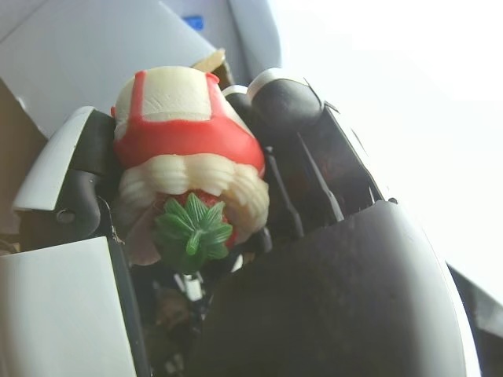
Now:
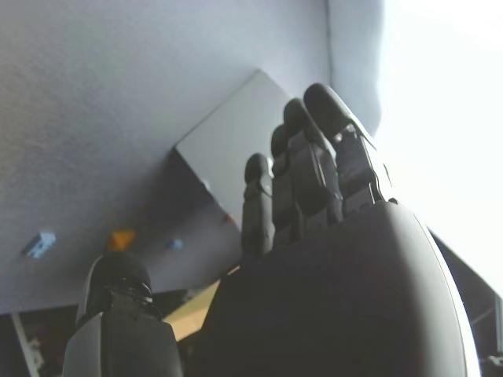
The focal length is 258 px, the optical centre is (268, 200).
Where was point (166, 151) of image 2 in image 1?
out of view
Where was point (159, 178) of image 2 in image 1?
out of view
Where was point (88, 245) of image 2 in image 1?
out of view
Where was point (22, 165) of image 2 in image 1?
out of view
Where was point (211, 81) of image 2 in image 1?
out of view
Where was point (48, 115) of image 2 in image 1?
out of view
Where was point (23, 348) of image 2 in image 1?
out of view
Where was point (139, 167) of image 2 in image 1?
out of view
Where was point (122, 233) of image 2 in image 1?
out of view
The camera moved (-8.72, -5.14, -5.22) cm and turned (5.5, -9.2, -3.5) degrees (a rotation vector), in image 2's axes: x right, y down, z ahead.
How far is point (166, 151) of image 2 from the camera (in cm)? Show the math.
Match in image 1: out of view, so can't triangulate
Estimated depth ≈ 31.7 cm
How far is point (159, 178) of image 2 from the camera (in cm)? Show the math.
Match in image 1: out of view, so can't triangulate
Estimated depth ≈ 34.4 cm
